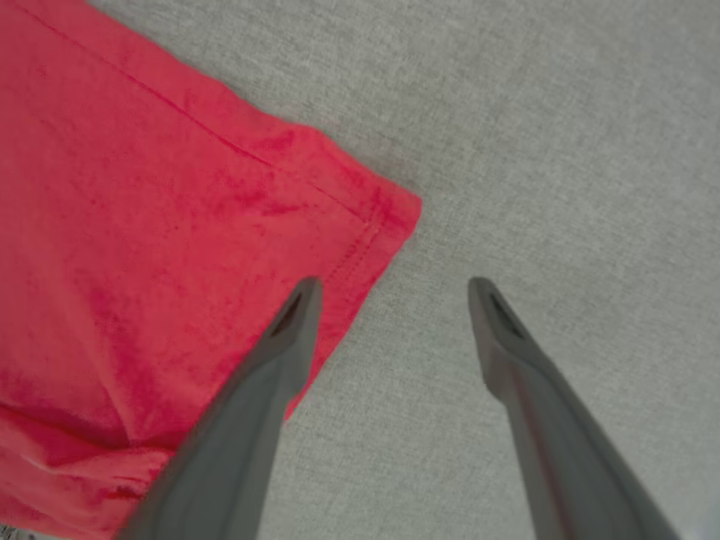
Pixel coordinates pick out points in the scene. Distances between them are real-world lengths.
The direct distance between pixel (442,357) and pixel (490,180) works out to 7.8 cm.
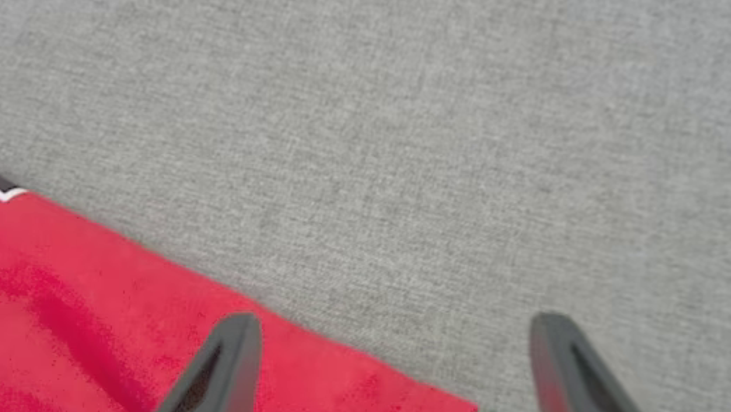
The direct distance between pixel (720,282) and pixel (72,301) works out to 18.4 cm.
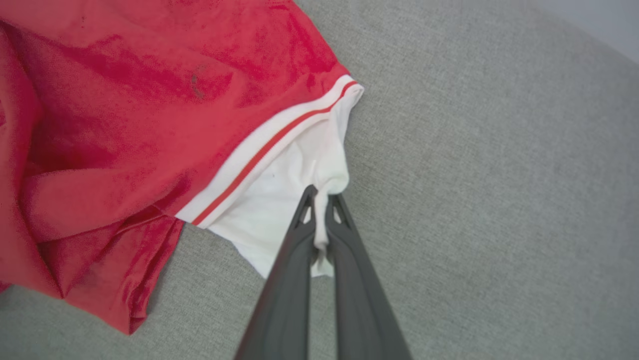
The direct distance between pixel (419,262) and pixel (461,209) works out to 4.7 cm.
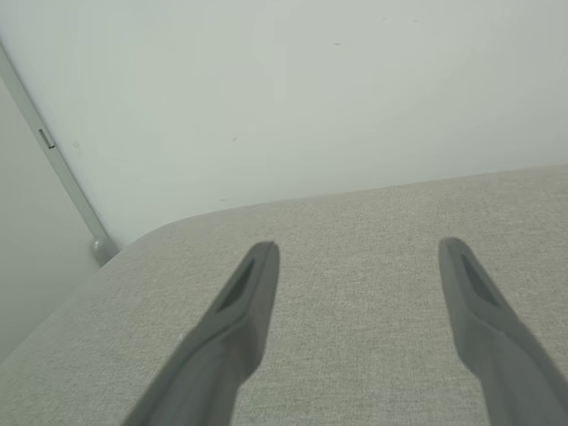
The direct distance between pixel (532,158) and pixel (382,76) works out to 27.8 cm.
